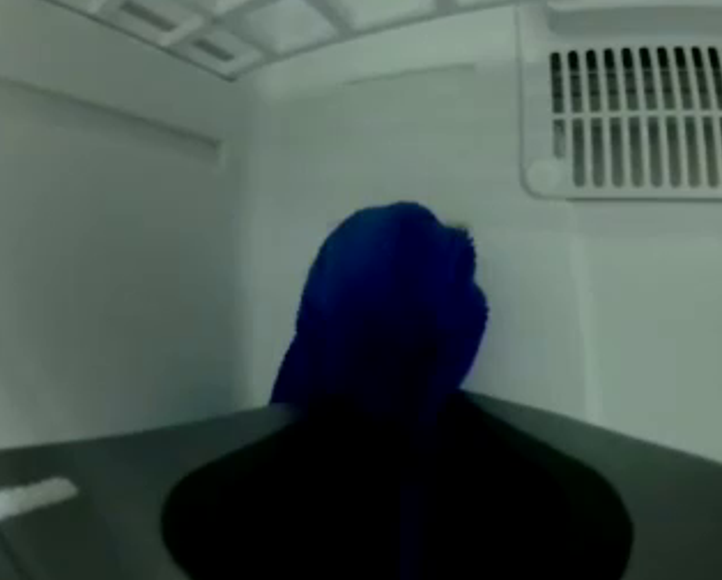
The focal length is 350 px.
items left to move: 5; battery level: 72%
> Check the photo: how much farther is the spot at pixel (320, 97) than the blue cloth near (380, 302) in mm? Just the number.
49
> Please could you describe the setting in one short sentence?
It looks like the inside of a pale, box-like compartment, possibly a fridge or freezer.
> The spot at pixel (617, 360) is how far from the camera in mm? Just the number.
89
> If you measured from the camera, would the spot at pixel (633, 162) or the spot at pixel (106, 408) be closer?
spot at pixel (633, 162)
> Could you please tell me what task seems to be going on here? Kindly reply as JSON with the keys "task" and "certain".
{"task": "holding or moving a soft-looking item inside a pale, box-like enclosure", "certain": false}
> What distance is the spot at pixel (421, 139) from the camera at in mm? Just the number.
115
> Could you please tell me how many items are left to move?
5 items
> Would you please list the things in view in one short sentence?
In view are a dark blue, fabric-like item, a dark rounded shape in front of it, pale walls, a slotted vent, a grid-patterned ceiling and a small whitish piece at the lower left.
